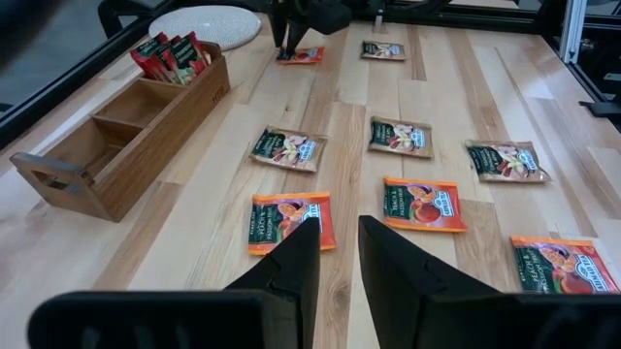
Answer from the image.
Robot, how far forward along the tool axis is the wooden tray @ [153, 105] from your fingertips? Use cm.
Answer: 29.5
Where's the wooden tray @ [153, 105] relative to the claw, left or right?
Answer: left
